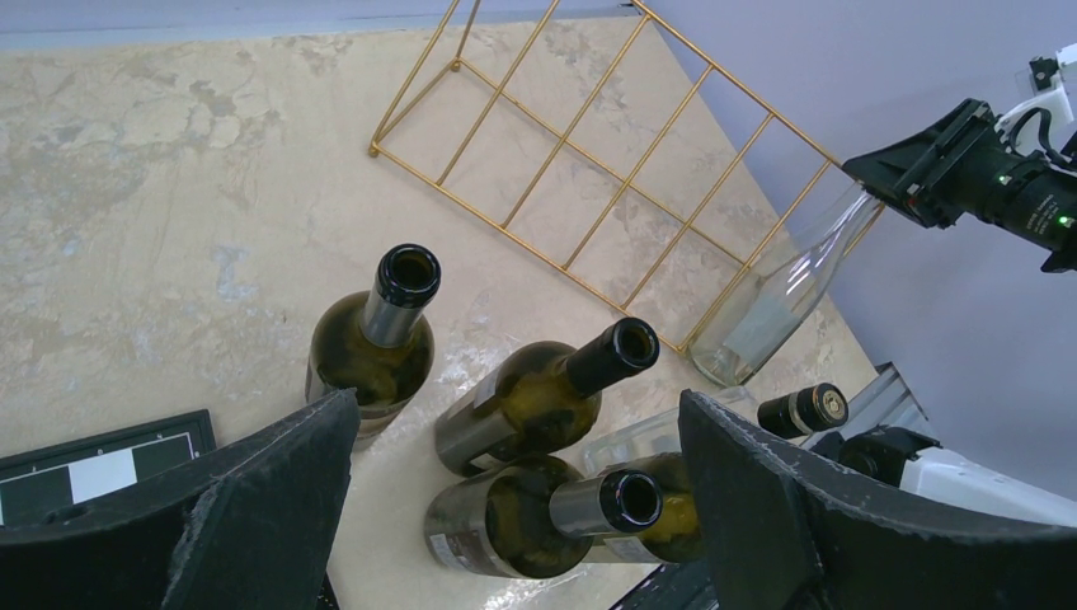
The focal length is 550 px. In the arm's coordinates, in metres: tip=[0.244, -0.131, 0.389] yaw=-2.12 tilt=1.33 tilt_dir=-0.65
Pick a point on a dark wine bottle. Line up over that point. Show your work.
Dark wine bottle: pixel (513, 524)
Spot straight below the gripper: (356, 523)
Offset right in the picture ≈ 0.070 m
Offset up in the picture ≈ -0.012 m
Picture right, in the arm's axes = (cos(yaw), sin(yaw)) = (cos(-2.12), sin(-2.12)) = (-0.522, -0.853)
Picture up, in the arm's axes = (-sin(yaw), cos(yaw)) = (0.853, -0.522)
Move = offset right · picture right + offset up · picture up = 0.070 · (-0.522, -0.853) + (-0.012) · (0.853, -0.522) = (-0.047, -0.053) m
Goal = tip + move = (0.244, -0.131) + (-0.047, -0.053) = (0.197, -0.184) m
Distance to move = √((-0.047)² + (-0.053)²) = 0.071 m
Already lined up (within 0.02 m)? 0.071 ≥ 0.02, so no
